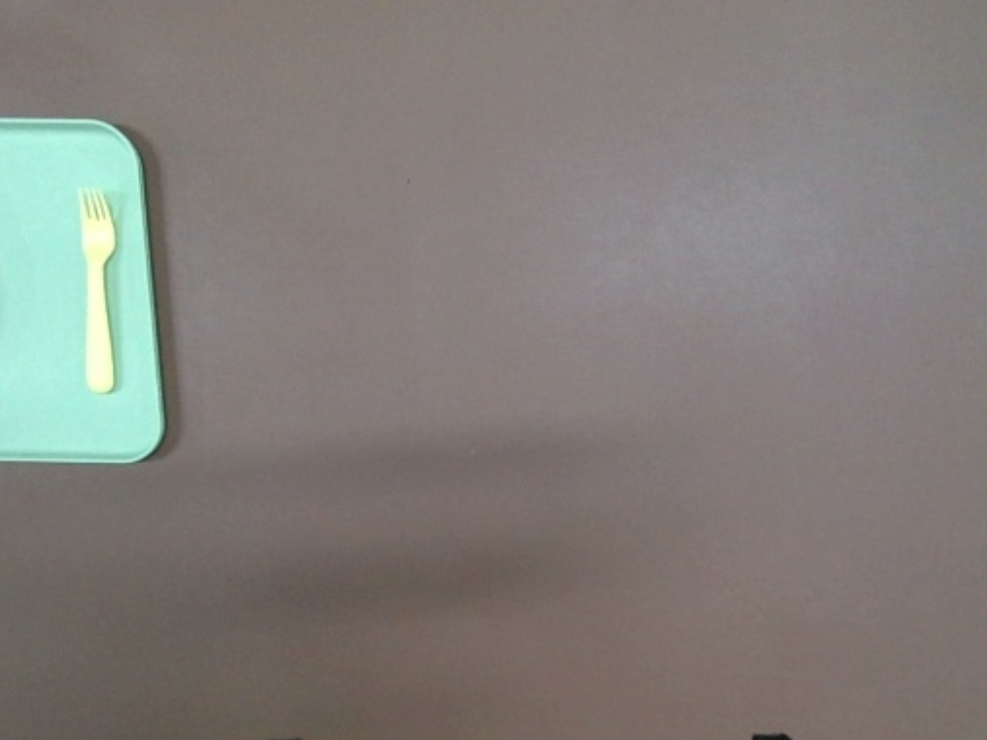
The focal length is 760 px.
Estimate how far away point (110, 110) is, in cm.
57.6
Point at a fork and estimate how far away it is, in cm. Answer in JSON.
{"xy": [96, 215], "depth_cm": 58.8}
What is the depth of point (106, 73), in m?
0.571
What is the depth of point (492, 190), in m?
0.578
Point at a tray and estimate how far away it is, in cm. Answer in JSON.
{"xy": [22, 401], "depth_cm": 61.8}
